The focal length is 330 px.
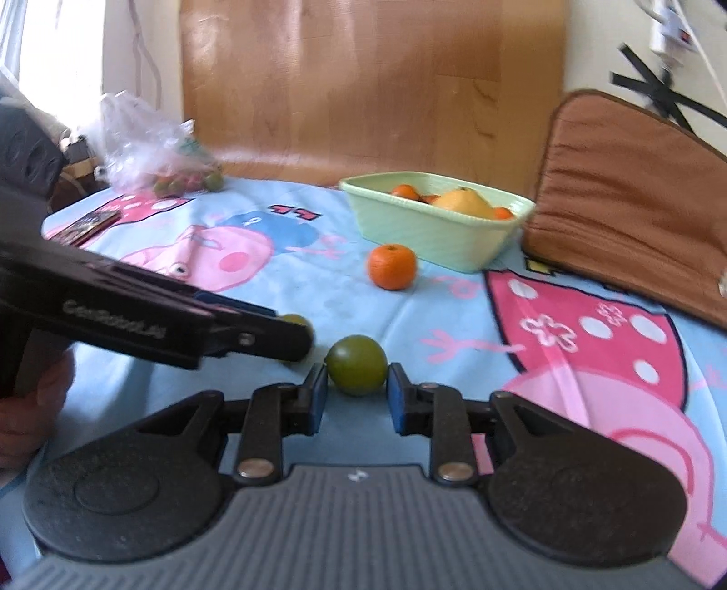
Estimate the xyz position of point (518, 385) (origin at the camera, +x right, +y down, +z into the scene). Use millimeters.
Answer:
(92, 53, 170)

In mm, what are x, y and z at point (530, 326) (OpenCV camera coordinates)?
(125, 25, 216)

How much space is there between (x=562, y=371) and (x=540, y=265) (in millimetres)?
172

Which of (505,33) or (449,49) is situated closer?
(505,33)

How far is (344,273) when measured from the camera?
27.4 cm

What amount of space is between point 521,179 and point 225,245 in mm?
413

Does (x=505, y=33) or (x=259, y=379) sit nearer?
(x=259, y=379)

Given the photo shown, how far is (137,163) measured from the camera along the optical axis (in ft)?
1.44

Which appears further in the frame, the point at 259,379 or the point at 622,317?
the point at 622,317

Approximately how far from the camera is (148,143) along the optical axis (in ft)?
1.46

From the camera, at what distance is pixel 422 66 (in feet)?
1.34

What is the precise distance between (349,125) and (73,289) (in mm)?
526

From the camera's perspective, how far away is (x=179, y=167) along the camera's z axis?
18.45 inches

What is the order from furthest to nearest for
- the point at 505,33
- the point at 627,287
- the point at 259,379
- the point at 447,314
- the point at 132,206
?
the point at 132,206
the point at 505,33
the point at 627,287
the point at 447,314
the point at 259,379

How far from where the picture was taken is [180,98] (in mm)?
645

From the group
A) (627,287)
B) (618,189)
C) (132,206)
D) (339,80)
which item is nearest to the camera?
(627,287)

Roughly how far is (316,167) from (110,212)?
1.178 feet

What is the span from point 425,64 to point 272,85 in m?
0.29

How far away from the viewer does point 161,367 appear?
0.563 feet

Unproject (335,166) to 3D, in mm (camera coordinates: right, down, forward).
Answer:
(-34, -219, 565)

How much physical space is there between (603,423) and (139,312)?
0.22 m

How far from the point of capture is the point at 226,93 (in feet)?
1.92

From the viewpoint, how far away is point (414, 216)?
0.915ft
